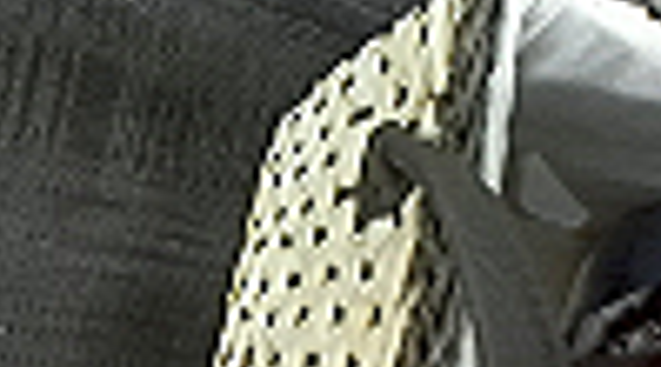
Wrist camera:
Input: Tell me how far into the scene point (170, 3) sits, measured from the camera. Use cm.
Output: 54.9 cm.
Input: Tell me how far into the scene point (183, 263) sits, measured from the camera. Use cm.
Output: 54.2 cm.
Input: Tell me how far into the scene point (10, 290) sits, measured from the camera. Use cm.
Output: 48.1 cm.
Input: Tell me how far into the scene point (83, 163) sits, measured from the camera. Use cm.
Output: 51.0 cm.
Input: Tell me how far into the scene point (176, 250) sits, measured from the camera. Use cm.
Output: 53.9 cm.
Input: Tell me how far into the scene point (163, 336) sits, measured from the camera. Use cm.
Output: 53.1 cm.
